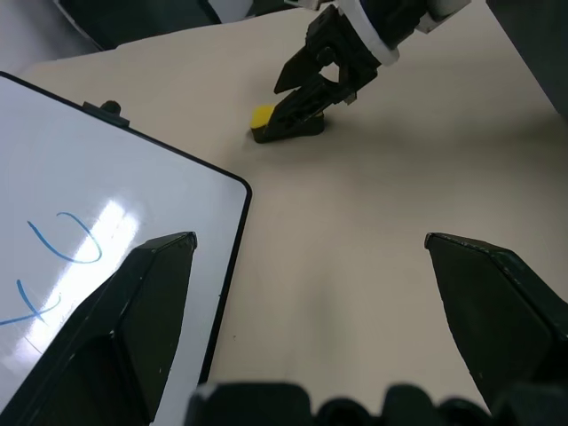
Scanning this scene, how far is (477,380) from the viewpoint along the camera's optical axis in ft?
0.254

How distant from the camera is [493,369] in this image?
7.2cm

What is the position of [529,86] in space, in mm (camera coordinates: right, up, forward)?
(211, 111, 297)

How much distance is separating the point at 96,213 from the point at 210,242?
0.073m

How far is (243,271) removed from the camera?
0.241 m

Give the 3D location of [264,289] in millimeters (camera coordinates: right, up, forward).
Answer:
(-12, -48, 229)

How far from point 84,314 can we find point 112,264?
0.509 feet

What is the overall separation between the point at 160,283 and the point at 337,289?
0.158 meters

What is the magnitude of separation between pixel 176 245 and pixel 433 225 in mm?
190

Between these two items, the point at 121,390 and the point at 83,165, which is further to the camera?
the point at 83,165

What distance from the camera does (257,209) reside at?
276 millimetres

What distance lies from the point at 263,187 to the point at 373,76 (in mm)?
122

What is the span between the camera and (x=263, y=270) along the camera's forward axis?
23.9cm

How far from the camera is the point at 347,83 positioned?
27.0cm

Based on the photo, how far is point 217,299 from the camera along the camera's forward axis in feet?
0.722

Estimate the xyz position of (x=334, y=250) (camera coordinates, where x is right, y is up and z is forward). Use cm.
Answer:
(3.4, -2.4, 23.6)

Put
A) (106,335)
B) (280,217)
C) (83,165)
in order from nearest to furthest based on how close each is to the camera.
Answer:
(106,335) → (83,165) → (280,217)

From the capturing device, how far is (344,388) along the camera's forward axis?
0.586 ft

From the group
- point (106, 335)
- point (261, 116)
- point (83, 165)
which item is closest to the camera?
point (106, 335)

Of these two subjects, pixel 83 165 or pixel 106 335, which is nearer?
pixel 106 335

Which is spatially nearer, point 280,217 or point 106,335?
point 106,335

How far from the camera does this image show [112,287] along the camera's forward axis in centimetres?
6.6

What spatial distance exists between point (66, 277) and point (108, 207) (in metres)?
0.051
